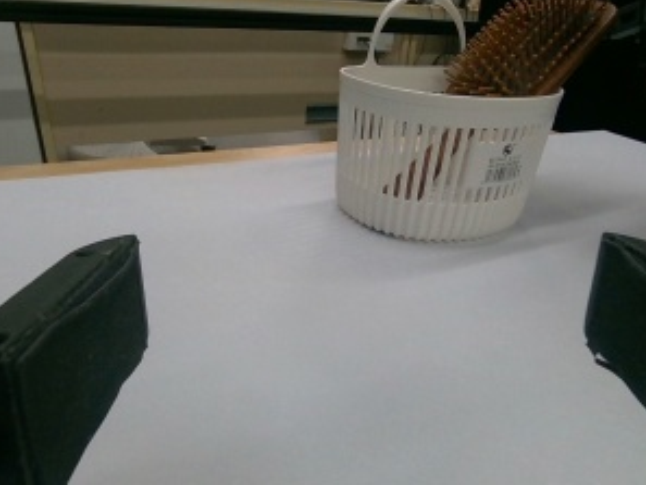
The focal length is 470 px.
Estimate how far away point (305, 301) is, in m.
0.26
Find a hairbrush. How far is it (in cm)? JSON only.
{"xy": [536, 42], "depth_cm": 34.5}
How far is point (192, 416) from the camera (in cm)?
18.5
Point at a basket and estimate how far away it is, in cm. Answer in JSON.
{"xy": [440, 151], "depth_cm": 29.3}
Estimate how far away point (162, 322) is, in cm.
23.4
